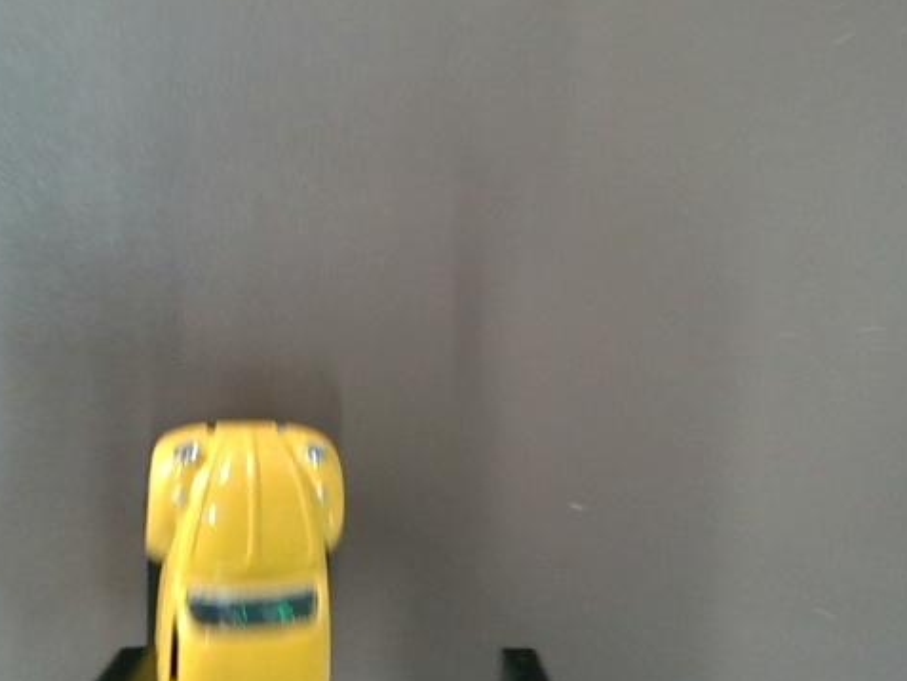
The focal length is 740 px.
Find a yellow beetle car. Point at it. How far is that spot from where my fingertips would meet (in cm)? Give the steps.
Where the fingertips would meet: pixel (328, 673), depth ≈ 16.4 cm
Yellow beetle car: pixel (244, 518), depth ≈ 15.1 cm
Forward = object depth - fingertip depth = 15.1 - 16.4 = -1.3 cm
Right of the fingertips ≈ -1.6 cm
Down from the fingertips ≈ -3.7 cm
Distance = √(forward² + right² + down²) = √((-1.3)² + (-1.6)² + (-3.7)²) = 4.2 cm
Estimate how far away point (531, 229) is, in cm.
20.6
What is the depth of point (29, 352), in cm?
17.1
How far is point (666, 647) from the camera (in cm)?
23.8
